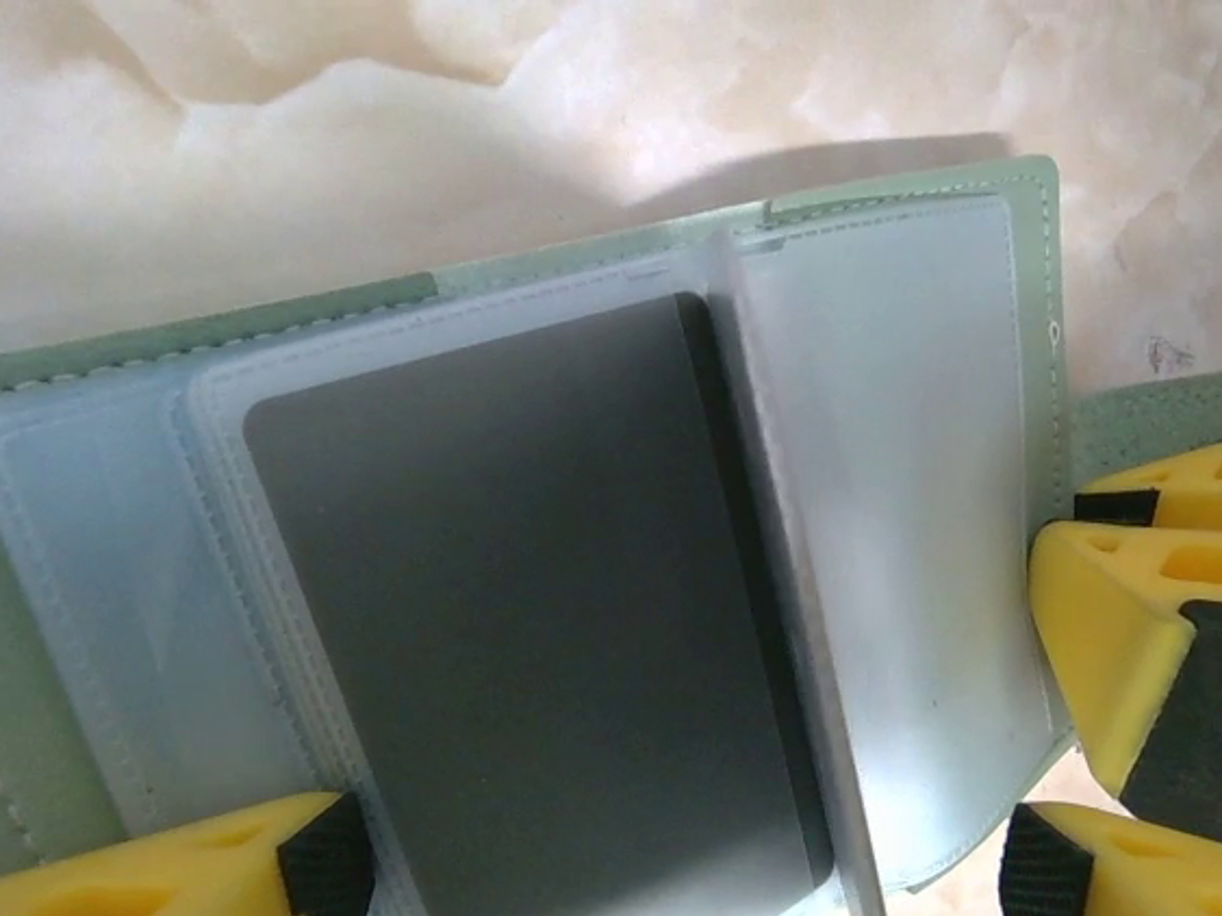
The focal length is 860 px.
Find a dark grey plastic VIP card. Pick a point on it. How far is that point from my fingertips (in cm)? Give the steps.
Where the fingertips would meet: at (687, 840), depth ≈ 9.4 cm
Dark grey plastic VIP card: at (517, 526), depth ≈ 9.8 cm
Ahead = object depth - fingertip depth = 9.8 - 9.4 = 0.4 cm
Right of the fingertips ≈ -1.9 cm
Down from the fingertips ≈ -3.4 cm
Straight-line distance = √(ahead² + right² + down²) = √(0.4² + (-1.9)² + (-3.4)²) = 3.9 cm
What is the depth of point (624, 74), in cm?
10.8
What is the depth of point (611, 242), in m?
0.11
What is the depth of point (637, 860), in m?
0.11
